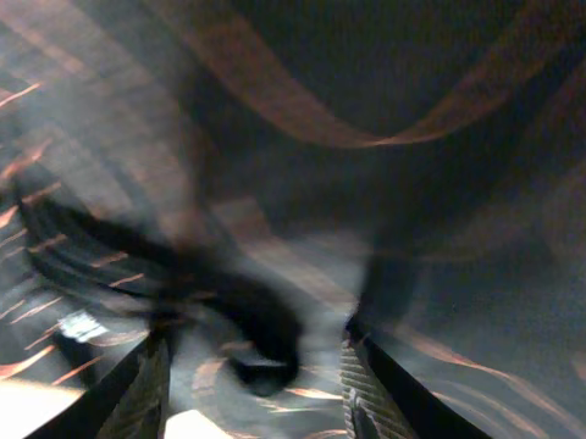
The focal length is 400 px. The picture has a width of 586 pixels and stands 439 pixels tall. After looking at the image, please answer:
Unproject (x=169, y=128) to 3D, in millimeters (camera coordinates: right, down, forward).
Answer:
(-24, -18, 75)

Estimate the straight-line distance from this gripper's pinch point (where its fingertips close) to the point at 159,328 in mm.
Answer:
28

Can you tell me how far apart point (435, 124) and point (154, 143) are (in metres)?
0.053

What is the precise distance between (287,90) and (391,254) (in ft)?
0.136

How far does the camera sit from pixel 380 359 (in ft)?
0.258

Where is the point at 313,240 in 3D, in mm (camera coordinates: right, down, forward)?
(4, 5, 87)

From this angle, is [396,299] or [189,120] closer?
[189,120]

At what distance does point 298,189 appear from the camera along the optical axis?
0.081 m

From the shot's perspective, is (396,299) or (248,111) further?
(396,299)

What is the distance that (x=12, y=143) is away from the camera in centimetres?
7.7

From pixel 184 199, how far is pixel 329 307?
0.043 m

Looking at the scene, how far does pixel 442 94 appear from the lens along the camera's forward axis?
0.232ft

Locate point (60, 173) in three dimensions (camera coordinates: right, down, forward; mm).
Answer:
(-50, -10, 80)

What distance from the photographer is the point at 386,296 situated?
0.094 metres

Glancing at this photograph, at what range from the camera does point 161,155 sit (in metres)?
0.078

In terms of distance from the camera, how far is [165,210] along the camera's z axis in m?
0.085

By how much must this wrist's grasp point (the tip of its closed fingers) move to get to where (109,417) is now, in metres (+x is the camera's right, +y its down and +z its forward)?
(-0.017, -0.005, -0.038)

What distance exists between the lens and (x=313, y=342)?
0.341 ft

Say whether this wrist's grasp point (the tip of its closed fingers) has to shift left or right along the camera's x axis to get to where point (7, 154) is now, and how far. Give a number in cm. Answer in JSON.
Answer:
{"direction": "left", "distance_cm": 5.1}

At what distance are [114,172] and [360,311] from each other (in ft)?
0.213

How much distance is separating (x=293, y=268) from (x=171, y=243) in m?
0.029

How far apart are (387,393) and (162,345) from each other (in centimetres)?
4.9

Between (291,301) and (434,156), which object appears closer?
(434,156)

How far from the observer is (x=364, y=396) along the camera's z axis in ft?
0.262
